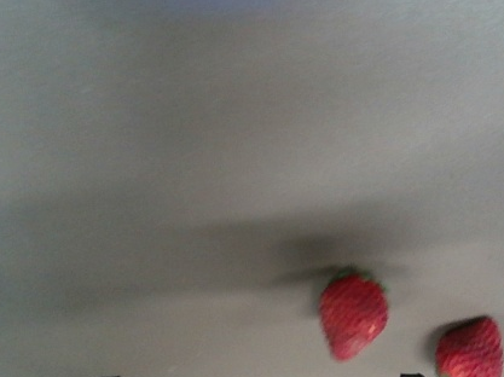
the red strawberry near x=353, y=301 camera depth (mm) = 197
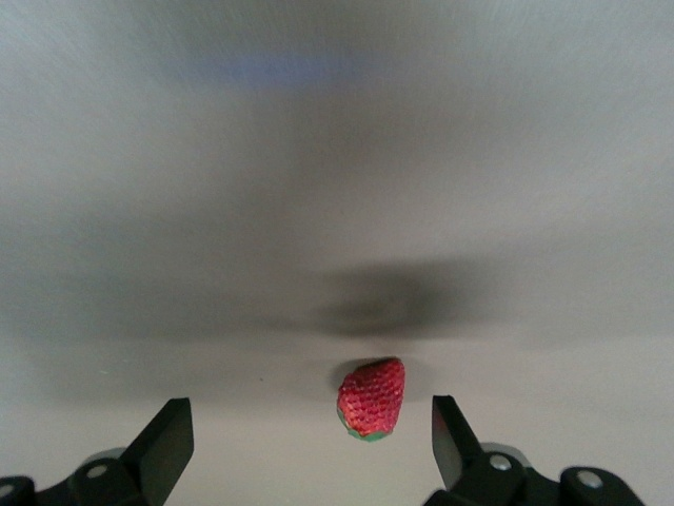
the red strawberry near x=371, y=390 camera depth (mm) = 187
